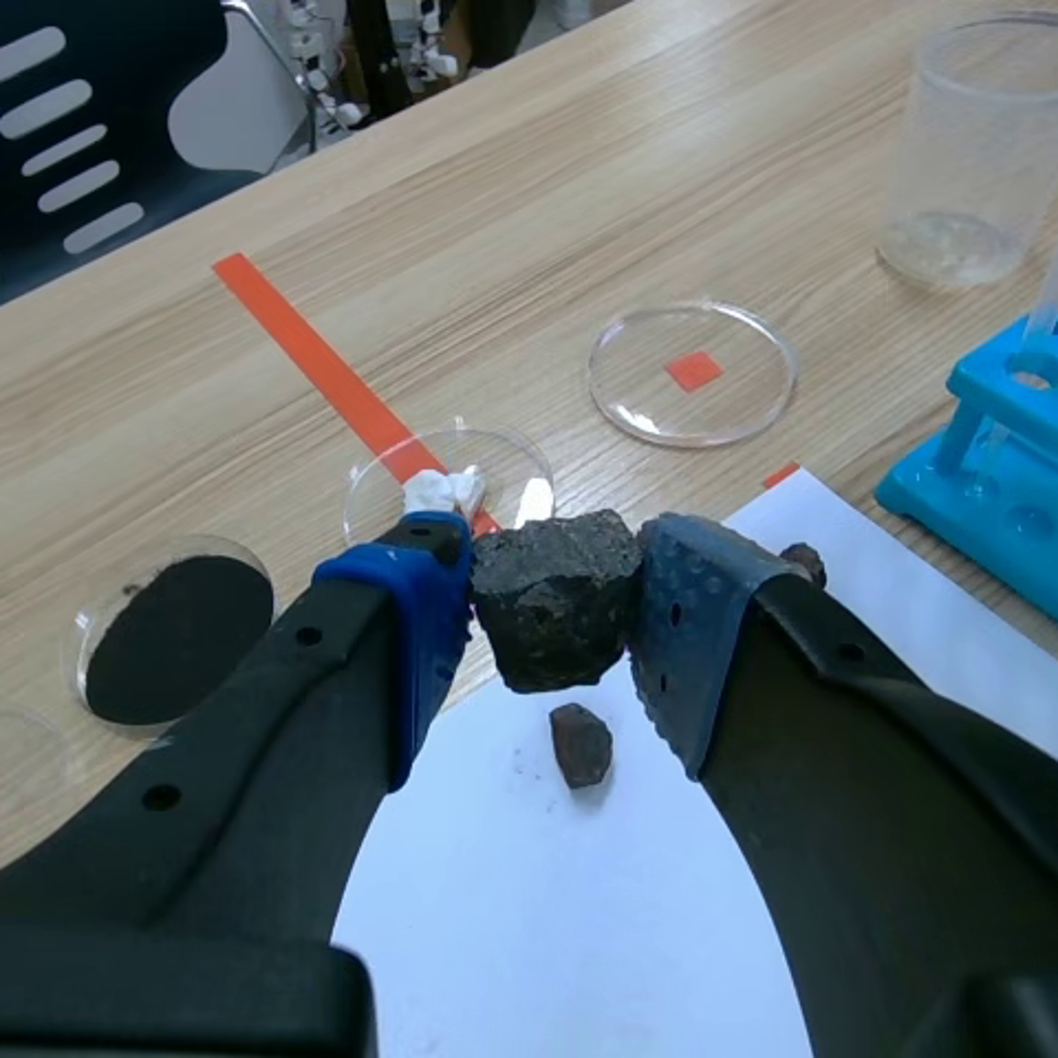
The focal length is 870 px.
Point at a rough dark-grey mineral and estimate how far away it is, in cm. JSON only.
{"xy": [558, 578], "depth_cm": 12.8}
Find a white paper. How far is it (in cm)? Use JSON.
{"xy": [527, 915], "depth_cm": 27.2}
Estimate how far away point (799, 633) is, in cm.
9.9
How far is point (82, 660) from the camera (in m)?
0.35
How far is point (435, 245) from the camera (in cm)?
48.9
